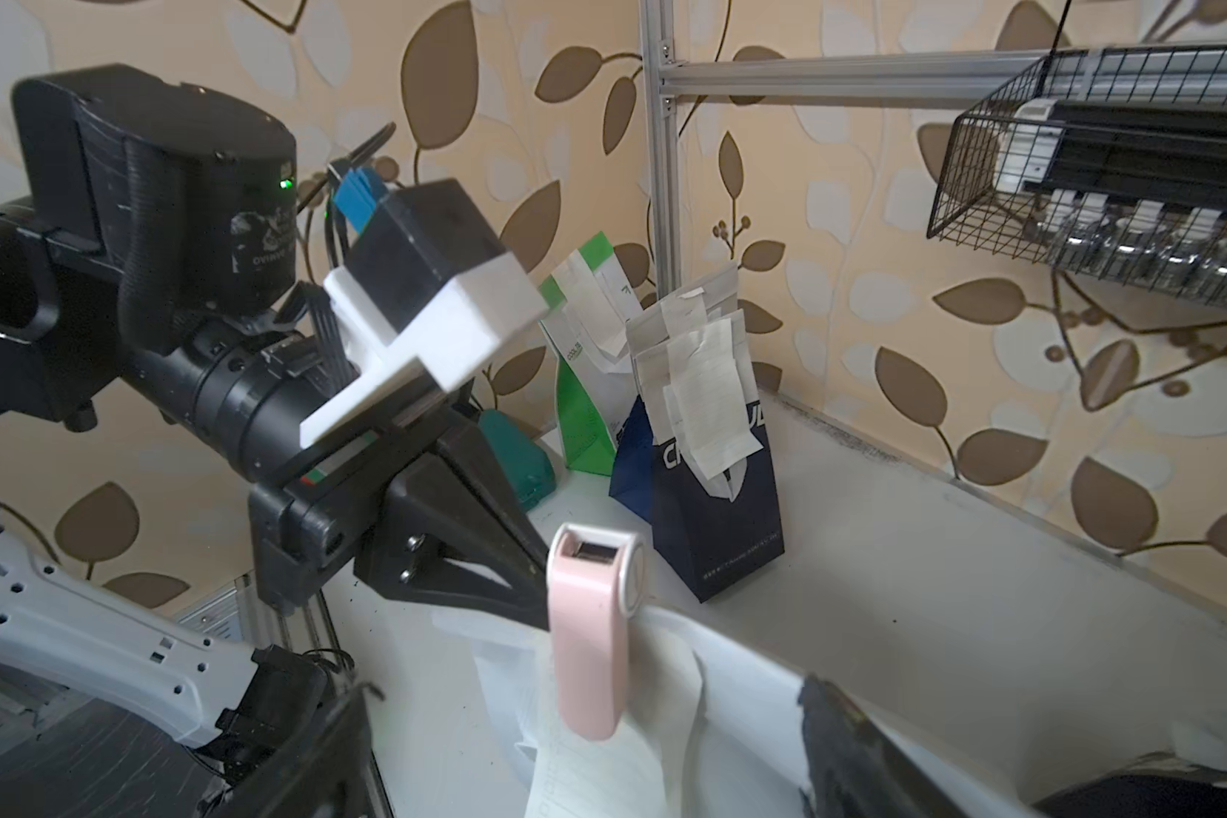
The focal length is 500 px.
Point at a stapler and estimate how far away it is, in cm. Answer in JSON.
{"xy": [589, 638], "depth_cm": 16.7}
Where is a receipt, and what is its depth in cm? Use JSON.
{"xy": [602, 800], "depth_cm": 21.3}
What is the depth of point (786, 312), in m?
0.75
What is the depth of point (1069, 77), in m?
0.38
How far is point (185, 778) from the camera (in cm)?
51.5
